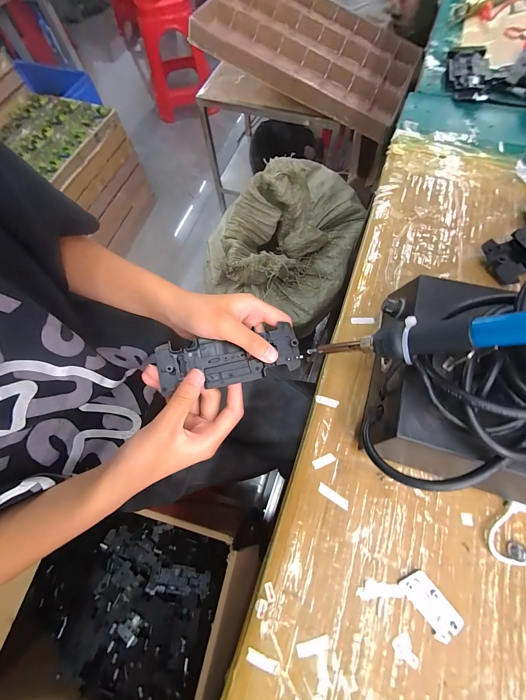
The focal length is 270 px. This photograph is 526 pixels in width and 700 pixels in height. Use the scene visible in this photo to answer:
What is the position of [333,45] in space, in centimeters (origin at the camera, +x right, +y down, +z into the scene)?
(23.0, -99.4, 87.2)

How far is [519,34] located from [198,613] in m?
1.16

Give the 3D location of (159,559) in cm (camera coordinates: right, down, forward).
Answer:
(-23.2, 46.9, 59.7)

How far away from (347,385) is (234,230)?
1.393 feet

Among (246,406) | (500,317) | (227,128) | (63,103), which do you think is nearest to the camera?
(500,317)

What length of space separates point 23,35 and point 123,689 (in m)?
3.02

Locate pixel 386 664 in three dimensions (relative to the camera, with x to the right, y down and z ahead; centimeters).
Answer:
(7.2, 18.5, 15.7)

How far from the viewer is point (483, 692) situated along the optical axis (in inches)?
5.92

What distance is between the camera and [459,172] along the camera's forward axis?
302 mm

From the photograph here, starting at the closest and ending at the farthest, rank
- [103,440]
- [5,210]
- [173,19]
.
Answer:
1. [5,210]
2. [103,440]
3. [173,19]

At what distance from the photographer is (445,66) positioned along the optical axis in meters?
0.38

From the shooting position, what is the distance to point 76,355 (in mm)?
247

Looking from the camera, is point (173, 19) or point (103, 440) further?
point (173, 19)

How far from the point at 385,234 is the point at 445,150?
15.3cm

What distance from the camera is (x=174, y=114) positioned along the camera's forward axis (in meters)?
1.62

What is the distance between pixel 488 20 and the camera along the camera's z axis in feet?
1.41

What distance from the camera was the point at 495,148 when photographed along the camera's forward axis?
0.32m

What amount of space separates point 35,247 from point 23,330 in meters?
0.07

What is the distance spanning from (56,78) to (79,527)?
7.670ft

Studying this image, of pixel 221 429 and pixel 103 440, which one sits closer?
pixel 221 429

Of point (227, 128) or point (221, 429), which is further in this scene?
point (227, 128)

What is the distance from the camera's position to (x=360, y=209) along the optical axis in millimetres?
618

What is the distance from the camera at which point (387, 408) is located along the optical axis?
0.18m
